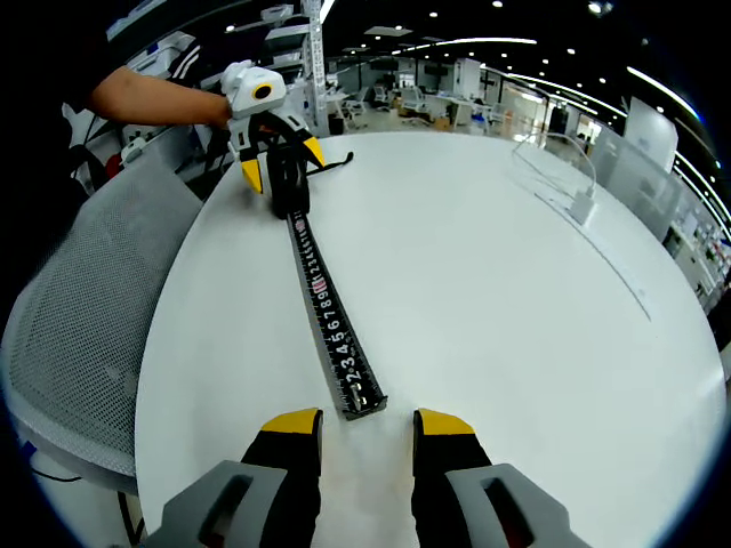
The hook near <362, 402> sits 0.123 meters from the camera.
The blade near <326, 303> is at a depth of 0.173 meters.
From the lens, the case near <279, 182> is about 0.248 meters away.
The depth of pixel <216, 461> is 0.103 meters.
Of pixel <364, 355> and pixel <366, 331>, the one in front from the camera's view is pixel <364, 355>.
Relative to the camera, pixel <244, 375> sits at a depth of 0.147 meters.
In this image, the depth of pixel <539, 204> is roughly 0.314 meters.
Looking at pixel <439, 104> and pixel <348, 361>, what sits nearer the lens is pixel <348, 361>.
